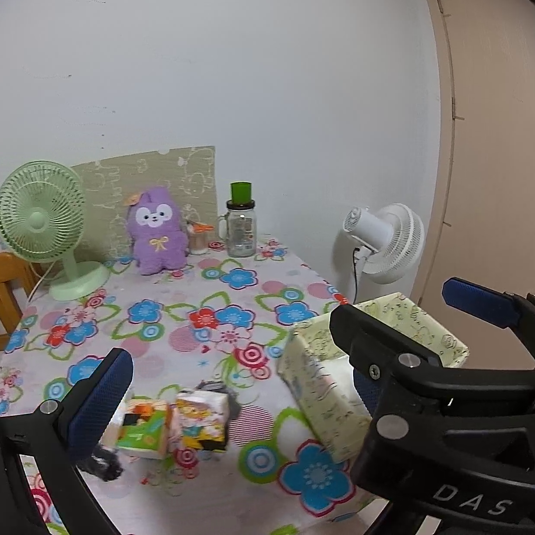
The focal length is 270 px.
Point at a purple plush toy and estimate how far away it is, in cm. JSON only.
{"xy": [160, 242], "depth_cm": 59.9}
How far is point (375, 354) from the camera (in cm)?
7.4
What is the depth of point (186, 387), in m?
0.334
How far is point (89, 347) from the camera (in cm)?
39.6
